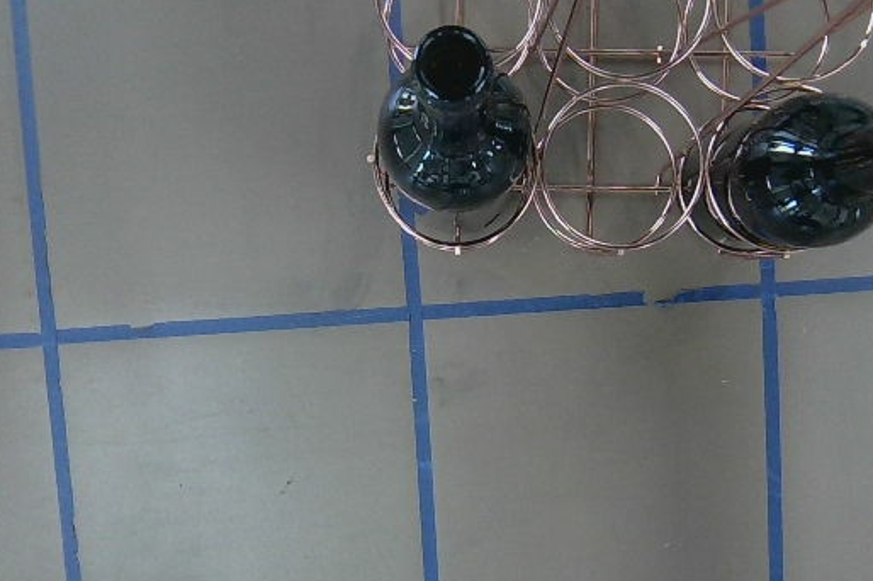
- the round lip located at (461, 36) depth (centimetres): 26.4
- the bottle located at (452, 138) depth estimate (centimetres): 32.4
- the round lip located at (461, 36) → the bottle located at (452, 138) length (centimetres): 6.3
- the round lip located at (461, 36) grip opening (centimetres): 2.5
